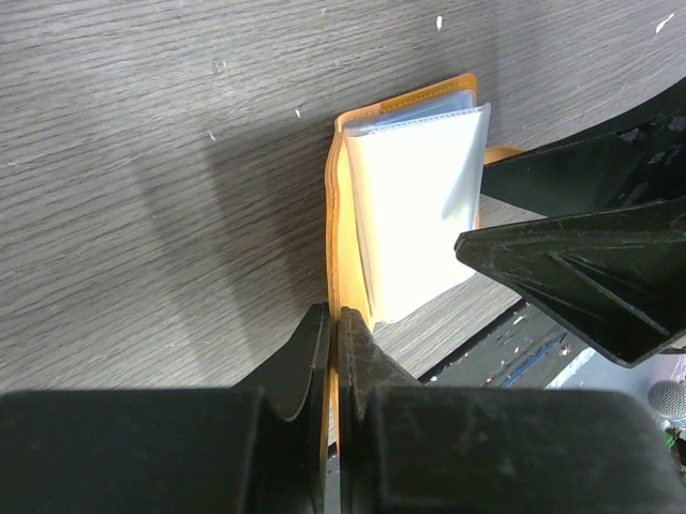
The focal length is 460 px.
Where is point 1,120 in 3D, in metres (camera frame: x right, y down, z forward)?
(-0.089, -0.036, 0.119)

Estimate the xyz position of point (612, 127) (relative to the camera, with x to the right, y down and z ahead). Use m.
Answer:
(0.114, -0.054, 0.194)

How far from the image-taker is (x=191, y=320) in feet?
0.567

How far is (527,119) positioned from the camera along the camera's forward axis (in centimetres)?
26.3

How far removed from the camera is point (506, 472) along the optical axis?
1.20 inches

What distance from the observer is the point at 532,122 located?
267 millimetres

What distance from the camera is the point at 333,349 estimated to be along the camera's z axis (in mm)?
117

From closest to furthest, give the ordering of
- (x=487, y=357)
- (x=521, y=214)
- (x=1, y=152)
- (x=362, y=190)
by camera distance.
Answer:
(x=1, y=152), (x=362, y=190), (x=521, y=214), (x=487, y=357)

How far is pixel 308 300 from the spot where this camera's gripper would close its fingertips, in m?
0.057

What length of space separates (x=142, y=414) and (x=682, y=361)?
87.7 centimetres

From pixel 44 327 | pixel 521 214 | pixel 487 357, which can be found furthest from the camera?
pixel 487 357

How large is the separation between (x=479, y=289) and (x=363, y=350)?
0.675ft

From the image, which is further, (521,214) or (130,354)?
(521,214)

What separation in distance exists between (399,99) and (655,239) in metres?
0.110

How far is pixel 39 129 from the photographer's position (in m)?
0.125

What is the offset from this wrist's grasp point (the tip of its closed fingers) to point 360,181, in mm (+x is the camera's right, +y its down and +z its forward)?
(11, -48, 32)

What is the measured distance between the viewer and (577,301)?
18.5cm

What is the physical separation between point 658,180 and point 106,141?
0.703 ft

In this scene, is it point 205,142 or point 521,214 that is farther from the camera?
point 521,214

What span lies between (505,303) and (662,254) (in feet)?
0.532

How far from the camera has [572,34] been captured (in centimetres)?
26.4

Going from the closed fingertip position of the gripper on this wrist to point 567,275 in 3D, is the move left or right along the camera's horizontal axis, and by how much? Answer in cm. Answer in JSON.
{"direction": "right", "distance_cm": 9.1}

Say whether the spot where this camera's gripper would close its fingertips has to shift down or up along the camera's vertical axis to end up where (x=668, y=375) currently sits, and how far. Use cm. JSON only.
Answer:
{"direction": "down", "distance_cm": 15.7}

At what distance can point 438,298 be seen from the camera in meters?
0.266

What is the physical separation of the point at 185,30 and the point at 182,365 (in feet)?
0.385

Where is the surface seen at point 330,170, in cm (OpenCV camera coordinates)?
(-0.5, -3.3, 17.8)

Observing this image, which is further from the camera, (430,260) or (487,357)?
(487,357)
